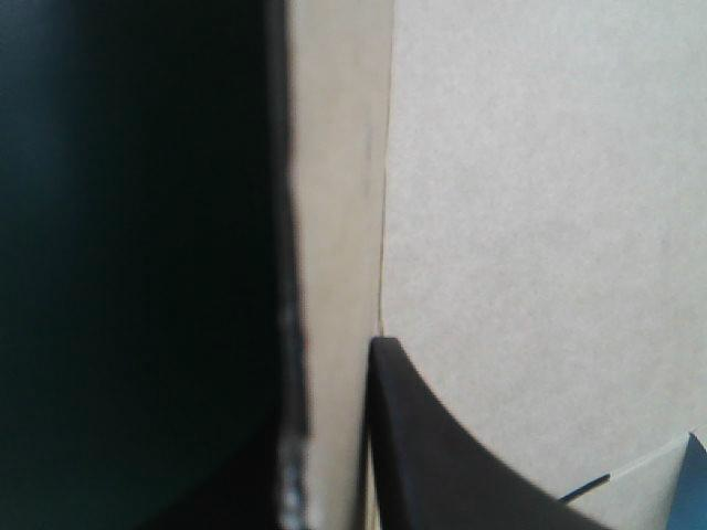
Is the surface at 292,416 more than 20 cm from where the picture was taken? No
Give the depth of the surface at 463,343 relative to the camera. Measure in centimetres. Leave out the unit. 16.2
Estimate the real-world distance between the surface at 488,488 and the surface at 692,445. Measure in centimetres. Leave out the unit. 26.2
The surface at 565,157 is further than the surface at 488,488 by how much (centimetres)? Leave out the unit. 9.5
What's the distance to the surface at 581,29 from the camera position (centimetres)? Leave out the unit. 14.9
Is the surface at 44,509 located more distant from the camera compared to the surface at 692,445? No
